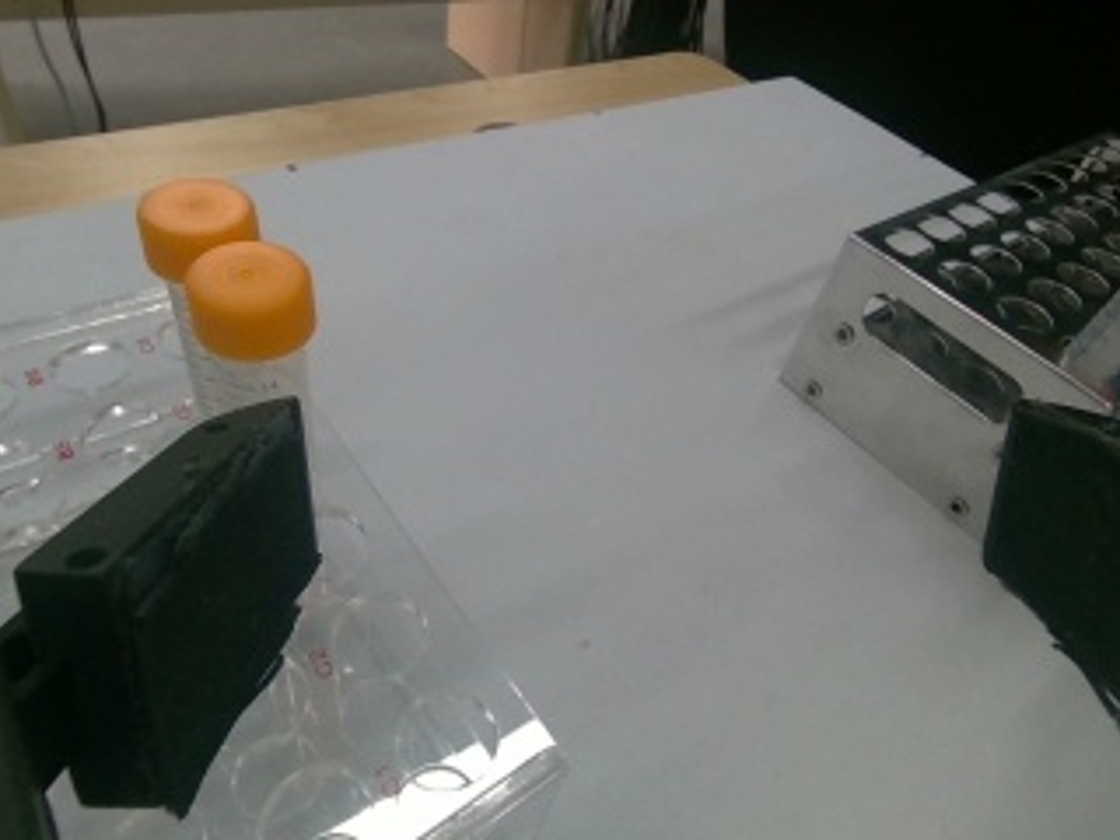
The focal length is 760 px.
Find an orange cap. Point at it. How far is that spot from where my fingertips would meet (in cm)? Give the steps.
Where the fingertips would meet: pixel (637, 433), depth ~ 11.2 cm
Orange cap: pixel (197, 215), depth ~ 14.0 cm
Forward = object depth - fingertip depth = 14.0 - 11.2 = 2.8 cm
Right of the fingertips ~ -7.9 cm
Down from the fingertips ~ -4.0 cm
Straight-line distance = sqrt(forward**2 + right**2 + down**2) = sqrt(2.8**2 + (-7.9)**2 + (-4.0)**2) = 9.3 cm
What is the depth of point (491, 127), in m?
0.489
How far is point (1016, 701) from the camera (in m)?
0.237
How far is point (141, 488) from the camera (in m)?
0.072
